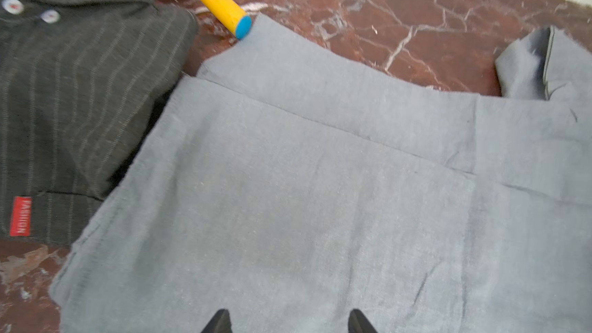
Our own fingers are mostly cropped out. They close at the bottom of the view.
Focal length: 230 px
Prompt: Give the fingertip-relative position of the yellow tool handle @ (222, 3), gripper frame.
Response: 70 millimetres left / 147 millimetres up / 251 millimetres forward

